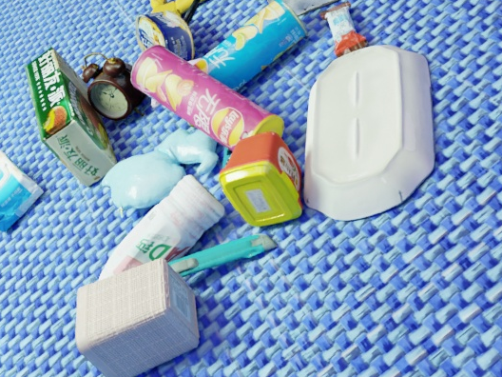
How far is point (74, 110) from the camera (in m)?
1.312
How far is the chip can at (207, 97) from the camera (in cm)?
113.1
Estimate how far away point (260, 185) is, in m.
0.977
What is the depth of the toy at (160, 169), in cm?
117.0
